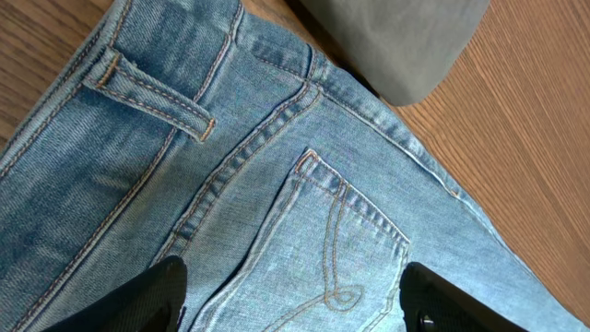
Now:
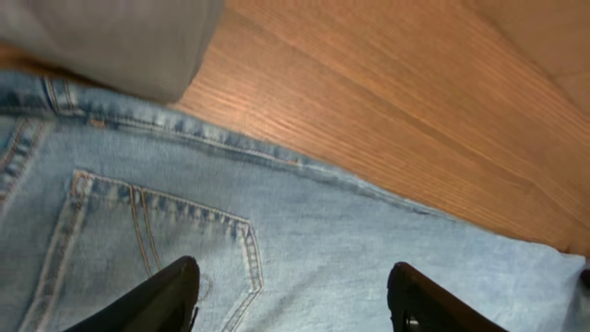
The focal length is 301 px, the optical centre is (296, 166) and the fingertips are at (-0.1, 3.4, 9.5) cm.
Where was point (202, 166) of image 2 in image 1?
[402, 176]
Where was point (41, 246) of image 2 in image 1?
[260, 218]
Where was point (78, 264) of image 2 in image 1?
[274, 244]
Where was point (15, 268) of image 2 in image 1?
[234, 234]
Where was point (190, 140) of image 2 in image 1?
[397, 147]
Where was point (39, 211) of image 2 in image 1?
[266, 180]
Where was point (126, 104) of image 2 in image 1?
[361, 94]
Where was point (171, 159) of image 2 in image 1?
[384, 161]
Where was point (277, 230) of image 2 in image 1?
[423, 256]
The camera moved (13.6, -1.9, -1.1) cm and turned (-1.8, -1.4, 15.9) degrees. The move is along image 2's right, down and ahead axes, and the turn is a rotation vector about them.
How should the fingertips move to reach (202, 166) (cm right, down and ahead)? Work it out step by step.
In image 1: (402, 176)
Lens distortion: small
With the camera's turn undone = (402, 176) rotated by (1.8, 1.4, -15.9) degrees = (408, 136)
Disparity in x = 408 - 202 = 206 px
Pixels from centre = 408 - 296 = 112 px
Depth = (focal length * move right - pixels from centre * move ahead) / disparity = (301 * 13.6 - 112 * (-1.1)) / 206 = (4093.6 - (-123.2)) / 206 = 4216.8 / 206 = 20.5 cm
Right of the camera = (x - centre x) * depth / focal length = (202 - 296) * 20.5 / 301 = -6.4 cm
Down from the camera = (y - centre y) * depth / focal length = (166 - 166) * 20.5 / 301 = 0.0 cm
From the fingertips = (right, down, depth) - fingertips = (-6.4, 0.0, 20.5) - (-0.1, 3.4, 9.5) = (-6.3, -3.4, 11.0) cm
Between the fingers? no
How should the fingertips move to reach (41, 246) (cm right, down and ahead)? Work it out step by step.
In image 1: (260, 218)
Lens distortion: small
With the camera's turn undone = (260, 218) rotated by (1.8, 1.4, -15.9) degrees = (282, 215)
Disparity in x = 282 - 41 = 241 px
Pixels from centre = 282 - 296 = -14 px
Depth = (focal length * move right - pixels from centre * move ahead) / disparity = (301 * 13.6 - (-14) * (-1.1)) / 241 = (4093.6 - 15.4) / 241 = 4078.2 / 241 = 16.9 cm
Right of the camera ≈ -14.5 cm
Down from the camera ≈ 4.6 cm
From the fingertips = (right, down, depth) - fingertips = (-14.5, 4.6, 16.9) - (-0.1, 3.4, 9.5) = (-14.4, 1.2, 7.4) cm
Between the fingers? no
